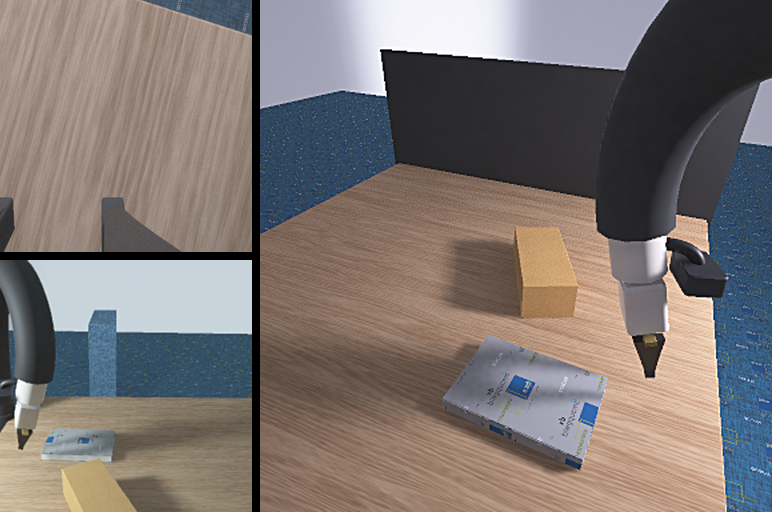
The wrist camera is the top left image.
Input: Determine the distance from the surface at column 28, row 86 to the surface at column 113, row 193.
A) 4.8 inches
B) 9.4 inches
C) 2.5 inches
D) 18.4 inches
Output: C)
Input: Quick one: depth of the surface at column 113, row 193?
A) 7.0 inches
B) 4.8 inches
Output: A)
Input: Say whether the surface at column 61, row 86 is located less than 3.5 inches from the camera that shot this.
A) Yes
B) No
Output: B)
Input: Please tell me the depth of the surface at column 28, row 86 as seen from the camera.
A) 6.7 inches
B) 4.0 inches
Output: A)
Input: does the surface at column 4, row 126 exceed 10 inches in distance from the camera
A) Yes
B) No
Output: B)
